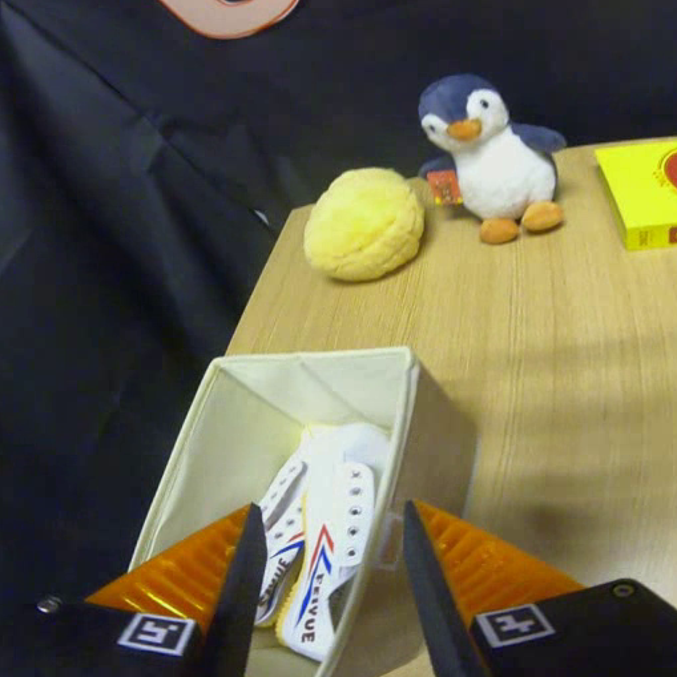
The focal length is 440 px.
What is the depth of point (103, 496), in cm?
79.4
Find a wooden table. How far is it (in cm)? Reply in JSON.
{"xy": [657, 397], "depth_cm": 29.2}
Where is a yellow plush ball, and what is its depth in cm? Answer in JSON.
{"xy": [365, 224], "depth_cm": 50.4}
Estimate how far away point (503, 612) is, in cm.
6.9
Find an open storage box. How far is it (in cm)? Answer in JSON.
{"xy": [438, 436], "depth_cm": 27.7}
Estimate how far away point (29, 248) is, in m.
0.736
